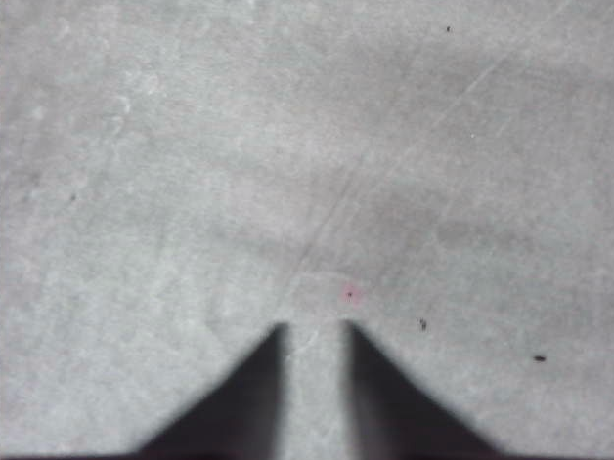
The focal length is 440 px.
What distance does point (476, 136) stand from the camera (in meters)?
0.219

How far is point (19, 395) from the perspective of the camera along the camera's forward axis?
230 millimetres

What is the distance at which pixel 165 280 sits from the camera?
0.750 feet

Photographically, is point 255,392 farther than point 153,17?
No

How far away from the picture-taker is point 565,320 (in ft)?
0.660

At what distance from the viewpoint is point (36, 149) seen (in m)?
0.249

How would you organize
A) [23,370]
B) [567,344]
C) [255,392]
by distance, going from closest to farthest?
1. [255,392]
2. [567,344]
3. [23,370]

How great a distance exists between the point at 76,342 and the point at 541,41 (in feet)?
0.920

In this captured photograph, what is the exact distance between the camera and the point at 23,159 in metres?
0.249

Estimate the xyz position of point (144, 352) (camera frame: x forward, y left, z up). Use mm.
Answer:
(224, 82, -61)

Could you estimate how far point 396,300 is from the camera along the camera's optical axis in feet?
0.697

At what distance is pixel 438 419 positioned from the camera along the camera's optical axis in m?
0.075

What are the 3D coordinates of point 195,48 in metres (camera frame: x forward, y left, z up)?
(0.246, 0.062, 0.100)

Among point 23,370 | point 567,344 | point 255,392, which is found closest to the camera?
point 255,392

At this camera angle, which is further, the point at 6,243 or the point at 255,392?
the point at 6,243

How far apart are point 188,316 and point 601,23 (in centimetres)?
25.4

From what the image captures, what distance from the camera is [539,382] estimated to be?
0.199 metres

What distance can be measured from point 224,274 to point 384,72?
0.437 ft

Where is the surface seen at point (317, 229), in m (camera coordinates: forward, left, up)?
(0.222, -0.005, 0.000)

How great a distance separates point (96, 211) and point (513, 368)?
0.222 meters

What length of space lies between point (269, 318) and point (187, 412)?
0.463 feet

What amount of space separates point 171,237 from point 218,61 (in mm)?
99

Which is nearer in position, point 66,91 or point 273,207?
point 273,207
